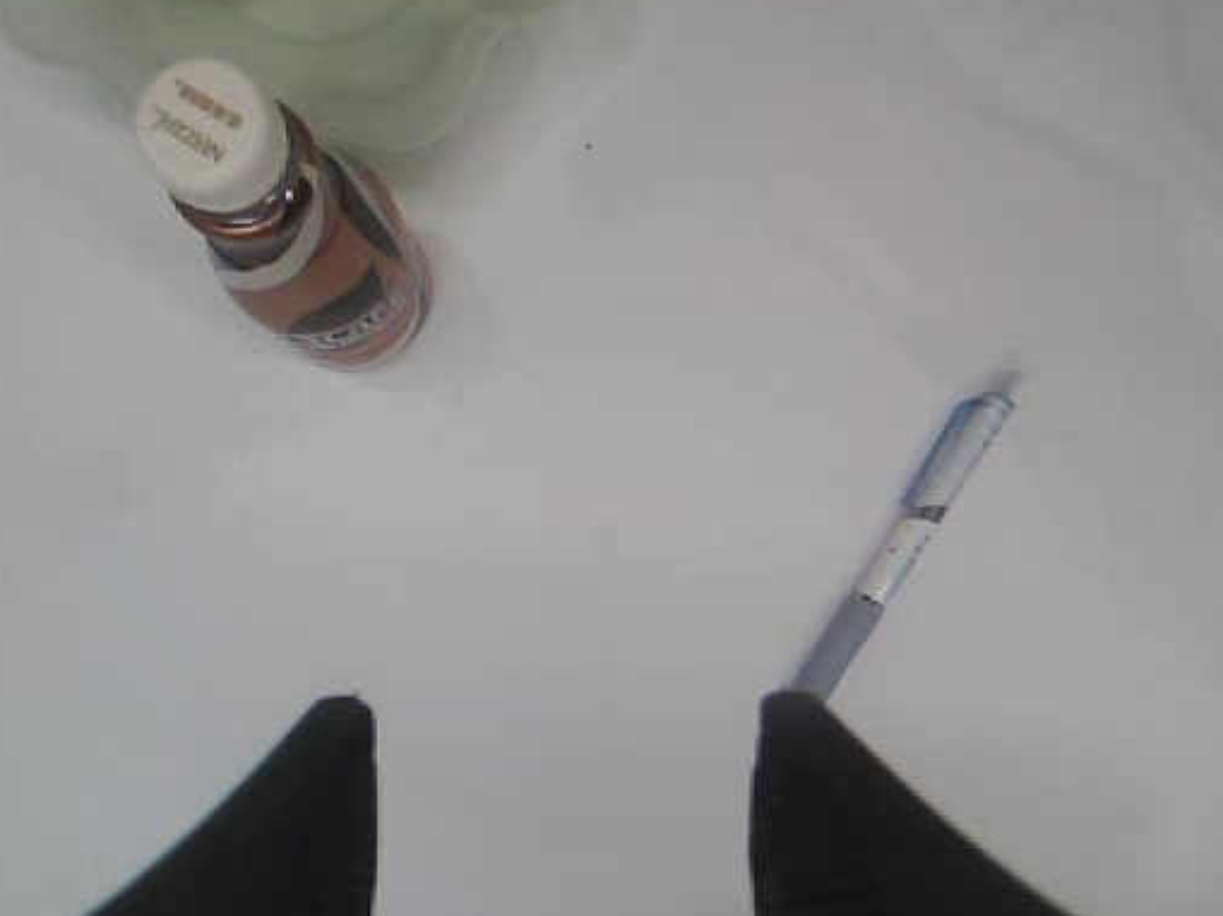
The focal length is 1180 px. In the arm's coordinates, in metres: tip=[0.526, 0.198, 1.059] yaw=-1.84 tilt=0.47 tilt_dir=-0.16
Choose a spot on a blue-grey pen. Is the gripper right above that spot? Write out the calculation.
Blue-grey pen: pixel (981, 417)
Going straight down, the gripper lands at: (600, 643)
Offset right in the image ≈ 0.130 m
Offset up in the image ≈ 0.078 m
Image right, in the arm's axes = (cos(yaw), sin(yaw)) = (cos(-1.84), sin(-1.84)) = (-0.266, -0.964)
Image up, in the arm's axes = (-sin(yaw), cos(yaw)) = (0.964, -0.266)
Move = offset right × image right + offset up × image up = 0.130 × (-0.266, -0.964) + 0.078 × (0.964, -0.266) = (0.041, -0.146) m
New position = tip + move = (0.526, 0.198) + (0.041, -0.146) = (0.567, 0.052) m
Length of the move = √(0.041² + (-0.146)²) = 0.152 m
Lined up (within 0.02 m)? 0.152 ≥ 0.02, so no
